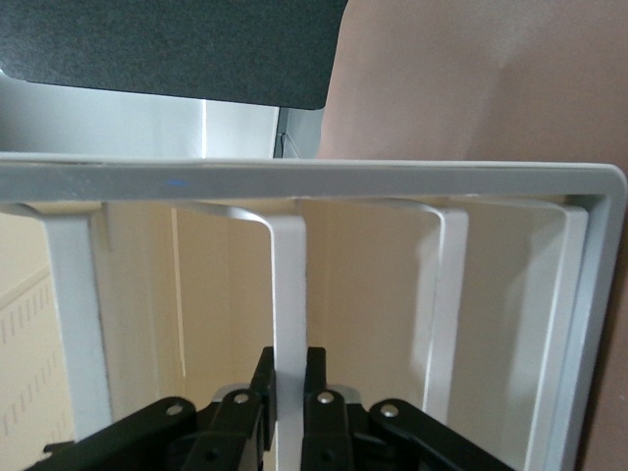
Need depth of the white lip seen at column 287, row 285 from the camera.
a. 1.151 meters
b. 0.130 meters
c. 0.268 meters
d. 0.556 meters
b
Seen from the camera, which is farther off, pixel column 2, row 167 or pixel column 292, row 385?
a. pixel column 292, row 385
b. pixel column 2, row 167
a
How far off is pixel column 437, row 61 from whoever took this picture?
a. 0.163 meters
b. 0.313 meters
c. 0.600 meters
b
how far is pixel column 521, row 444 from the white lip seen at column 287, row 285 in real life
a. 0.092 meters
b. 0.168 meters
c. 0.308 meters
b
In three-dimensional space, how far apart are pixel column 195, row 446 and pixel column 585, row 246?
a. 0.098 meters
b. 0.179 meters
b
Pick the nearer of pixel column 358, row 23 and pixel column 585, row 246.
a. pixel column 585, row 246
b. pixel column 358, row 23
a
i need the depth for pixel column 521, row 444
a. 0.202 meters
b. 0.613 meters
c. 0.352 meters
a
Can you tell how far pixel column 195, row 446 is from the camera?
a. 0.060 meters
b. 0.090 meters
b
